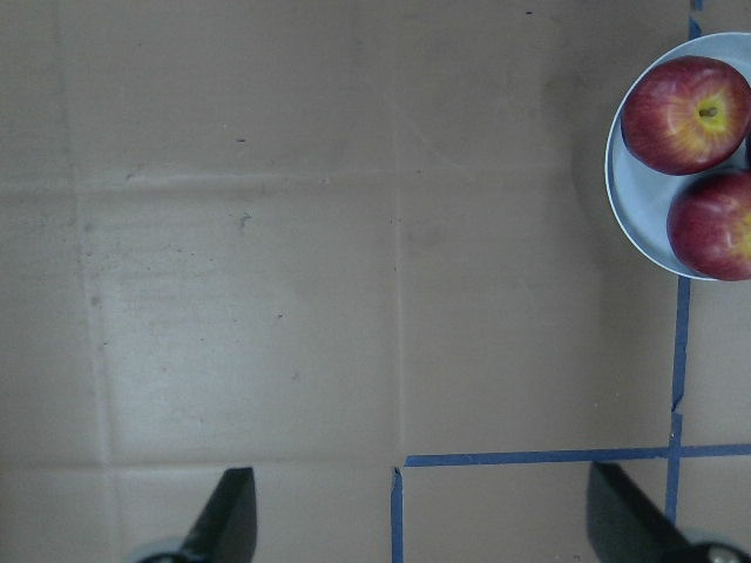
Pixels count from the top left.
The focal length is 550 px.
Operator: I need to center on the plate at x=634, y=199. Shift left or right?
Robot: Right.
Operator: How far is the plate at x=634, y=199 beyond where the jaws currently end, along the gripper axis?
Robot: 10.7 inches.
